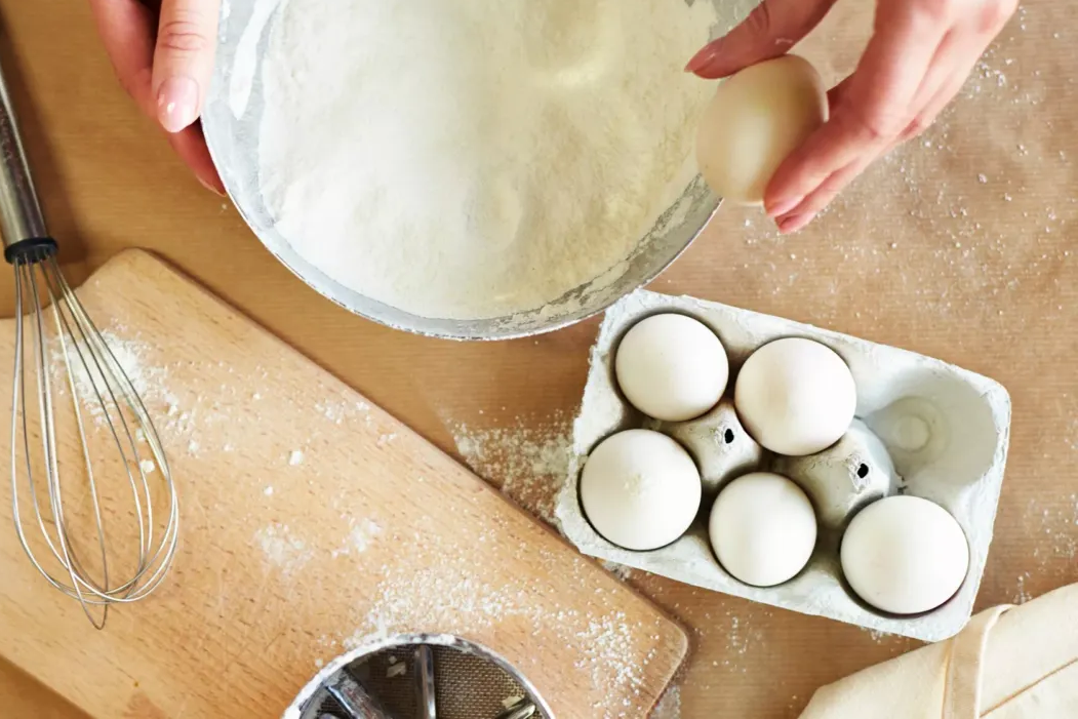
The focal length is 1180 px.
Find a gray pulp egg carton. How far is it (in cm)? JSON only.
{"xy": [888, 413], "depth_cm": 47.4}
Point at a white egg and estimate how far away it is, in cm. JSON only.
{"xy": [758, 125], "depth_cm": 38.0}
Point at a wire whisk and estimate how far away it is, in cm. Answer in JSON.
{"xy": [57, 364], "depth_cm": 49.6}
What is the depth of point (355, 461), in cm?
48.5
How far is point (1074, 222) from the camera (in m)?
0.491
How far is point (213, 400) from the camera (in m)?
0.491
